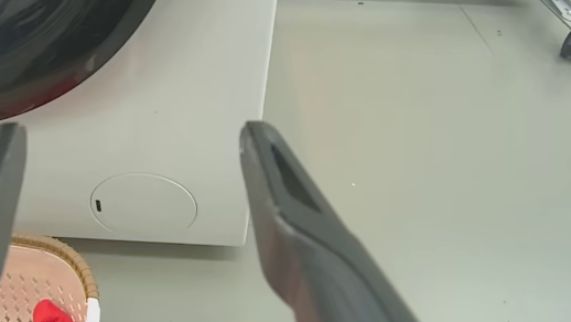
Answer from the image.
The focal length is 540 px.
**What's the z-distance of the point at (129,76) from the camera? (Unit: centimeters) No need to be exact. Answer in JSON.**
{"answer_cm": 44}

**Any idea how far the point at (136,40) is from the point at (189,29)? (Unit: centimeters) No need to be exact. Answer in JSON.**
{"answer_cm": 4}

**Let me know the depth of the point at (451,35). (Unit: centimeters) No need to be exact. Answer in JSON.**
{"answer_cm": 110}

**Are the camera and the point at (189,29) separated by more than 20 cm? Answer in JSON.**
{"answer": true}

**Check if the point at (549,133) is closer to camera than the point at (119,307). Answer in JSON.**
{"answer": false}

